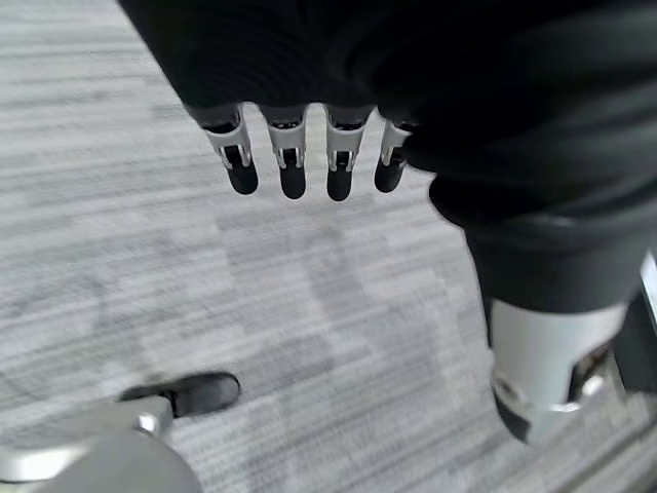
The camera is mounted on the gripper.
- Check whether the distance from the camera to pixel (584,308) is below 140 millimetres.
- Yes
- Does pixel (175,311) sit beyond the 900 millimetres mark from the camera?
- No
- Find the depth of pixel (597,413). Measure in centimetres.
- About 85.4 centimetres
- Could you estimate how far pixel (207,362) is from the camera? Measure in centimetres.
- About 57.9 centimetres
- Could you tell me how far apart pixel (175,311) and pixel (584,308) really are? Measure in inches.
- About 24.4 inches
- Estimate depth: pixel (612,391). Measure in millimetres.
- About 885 millimetres
